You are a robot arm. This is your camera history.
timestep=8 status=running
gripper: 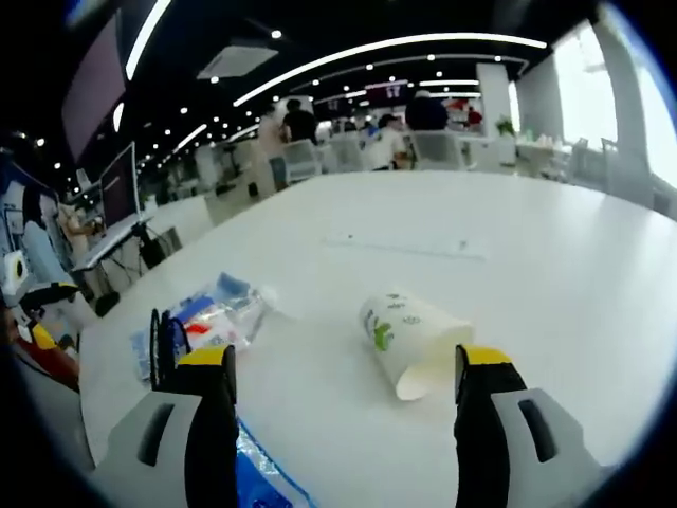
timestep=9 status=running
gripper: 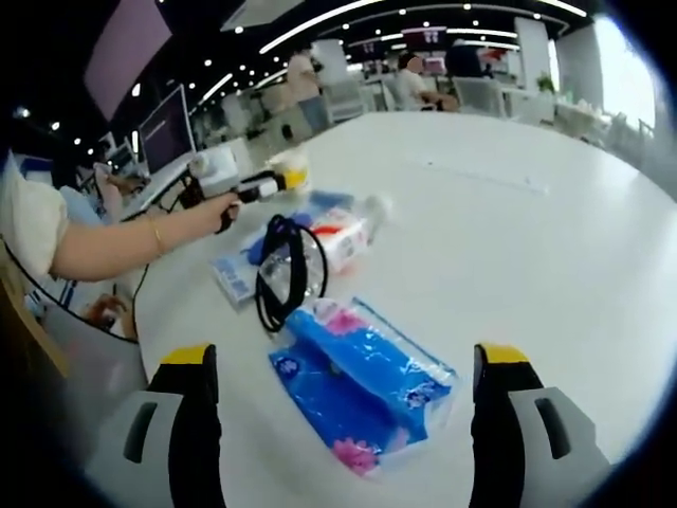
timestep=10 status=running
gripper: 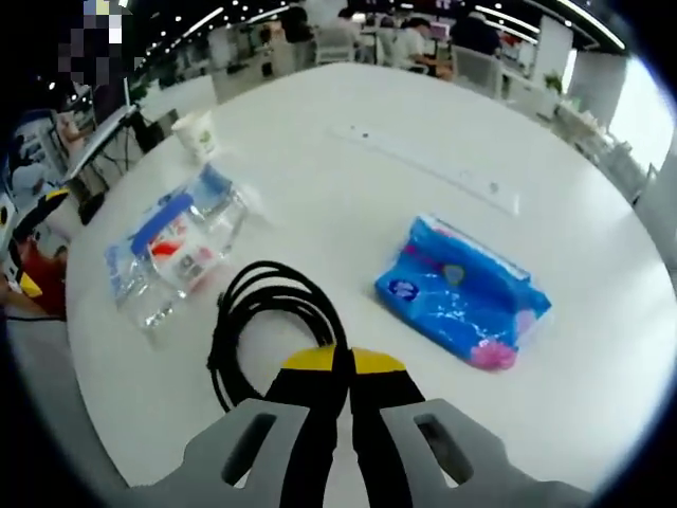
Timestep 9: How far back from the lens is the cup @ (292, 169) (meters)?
Roughly 0.367 metres.
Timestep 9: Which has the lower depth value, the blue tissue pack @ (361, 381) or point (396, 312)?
The blue tissue pack @ (361, 381).
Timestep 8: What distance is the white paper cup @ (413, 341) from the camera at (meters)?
Roughly 0.125 metres.
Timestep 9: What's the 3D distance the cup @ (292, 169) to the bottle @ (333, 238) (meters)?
Roughly 0.212 metres.
